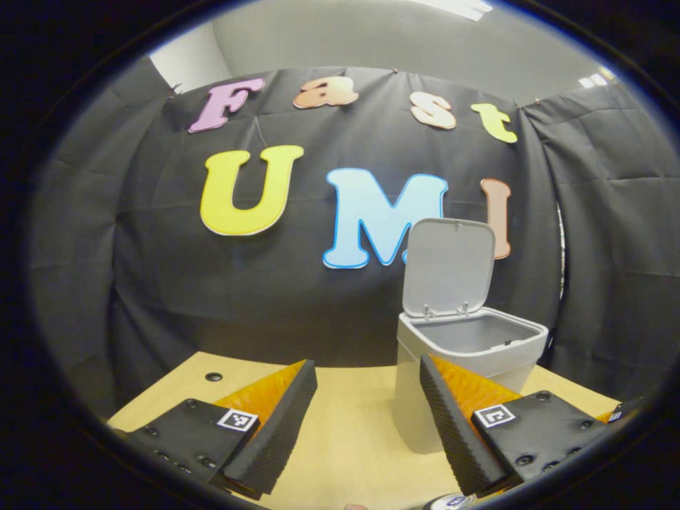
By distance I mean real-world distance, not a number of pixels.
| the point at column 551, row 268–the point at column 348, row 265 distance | 99 centimeters. |
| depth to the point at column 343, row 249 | 67 centimeters. |
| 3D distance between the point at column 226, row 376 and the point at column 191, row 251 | 47 centimeters. |
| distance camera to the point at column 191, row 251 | 64 centimeters. |
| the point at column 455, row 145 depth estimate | 72 centimeters. |
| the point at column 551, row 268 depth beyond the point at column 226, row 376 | 19 centimeters. |
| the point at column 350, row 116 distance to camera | 69 centimeters. |
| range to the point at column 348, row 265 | 68 centimeters. |
